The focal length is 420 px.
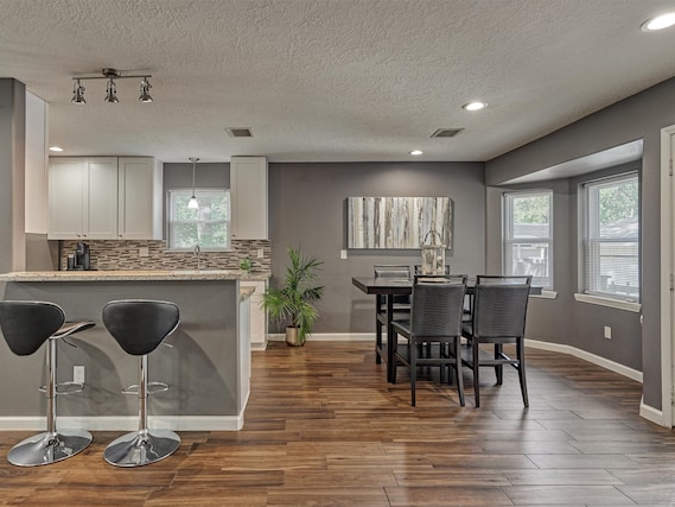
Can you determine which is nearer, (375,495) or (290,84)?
(375,495)

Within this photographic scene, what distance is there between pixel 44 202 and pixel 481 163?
4.79 m

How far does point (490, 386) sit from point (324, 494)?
6.98 ft

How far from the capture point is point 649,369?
2.94 m

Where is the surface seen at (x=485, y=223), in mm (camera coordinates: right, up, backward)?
(1934, 388, -5464)

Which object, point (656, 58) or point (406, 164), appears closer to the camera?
point (656, 58)

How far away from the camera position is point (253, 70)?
2.63 m

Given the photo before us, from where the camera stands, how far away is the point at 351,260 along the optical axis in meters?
5.45

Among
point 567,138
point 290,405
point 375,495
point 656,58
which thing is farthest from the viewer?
point 567,138

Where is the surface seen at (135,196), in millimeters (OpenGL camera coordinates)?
(-2459, 695, -5068)

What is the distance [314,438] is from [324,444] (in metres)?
0.10

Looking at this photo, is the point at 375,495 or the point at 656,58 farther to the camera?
the point at 656,58

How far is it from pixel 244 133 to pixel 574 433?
11.9 ft

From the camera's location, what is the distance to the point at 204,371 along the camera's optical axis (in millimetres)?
2738

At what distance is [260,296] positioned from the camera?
4892 mm

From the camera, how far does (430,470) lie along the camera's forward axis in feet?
7.39

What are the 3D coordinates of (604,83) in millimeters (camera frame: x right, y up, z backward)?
(1810, 1152, -2845)

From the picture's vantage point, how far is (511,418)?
9.65 ft

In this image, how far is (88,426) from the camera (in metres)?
2.72

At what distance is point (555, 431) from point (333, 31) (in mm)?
2783

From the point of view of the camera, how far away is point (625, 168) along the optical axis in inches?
157

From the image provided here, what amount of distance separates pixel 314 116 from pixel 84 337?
2.39 m

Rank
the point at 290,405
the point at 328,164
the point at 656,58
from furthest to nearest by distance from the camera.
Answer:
the point at 328,164 > the point at 290,405 > the point at 656,58
